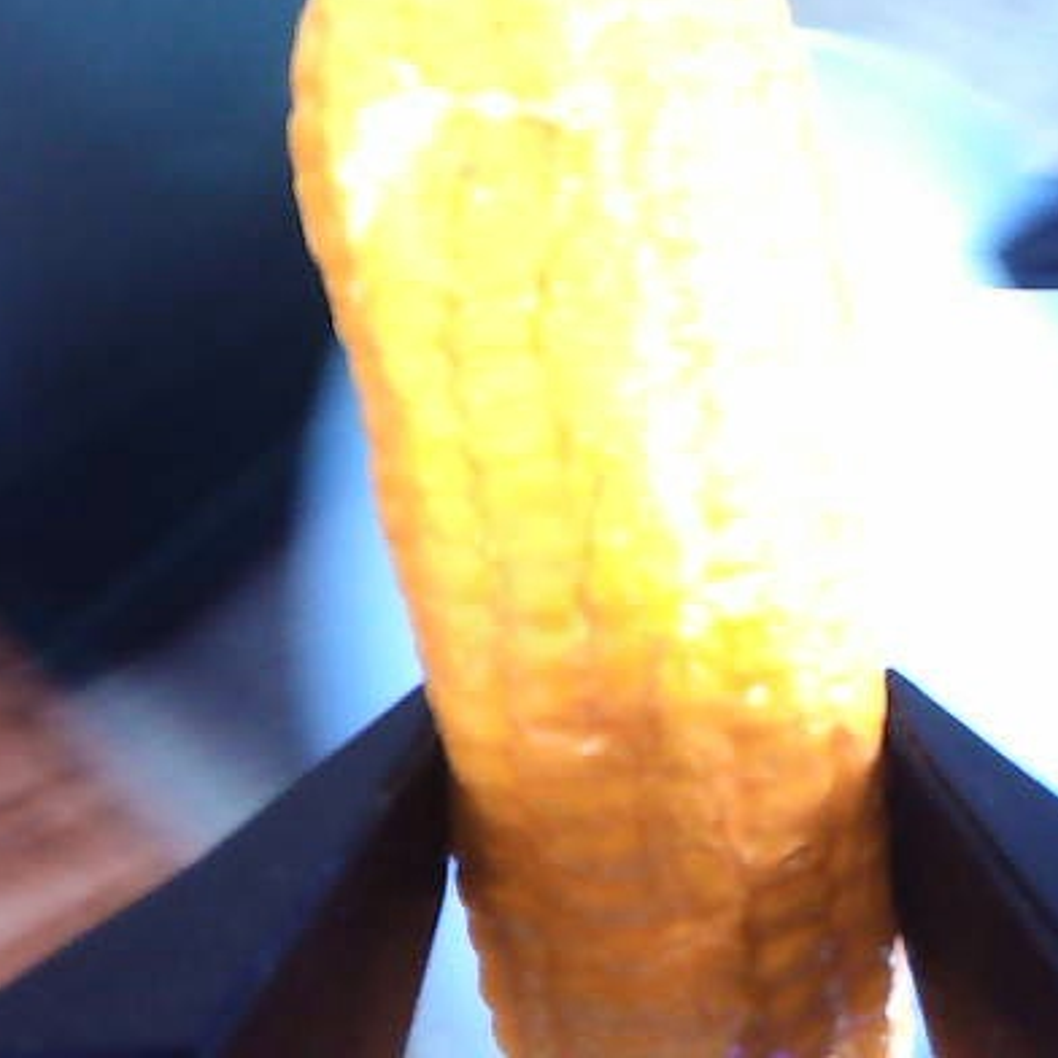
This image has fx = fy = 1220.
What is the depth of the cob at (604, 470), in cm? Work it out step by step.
Actual size ≈ 3.7 cm
Endpoints: (385, 520), (856, 413)
Size in the image = √((856 - 385)² + (520 - 413)²) = 483 px
Depth = focal length · actual size / size in the image = 1220 · 3.7 / 483 = 9.3 cm
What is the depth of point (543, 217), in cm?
8.4
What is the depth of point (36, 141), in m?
0.29
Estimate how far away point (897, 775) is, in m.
0.11
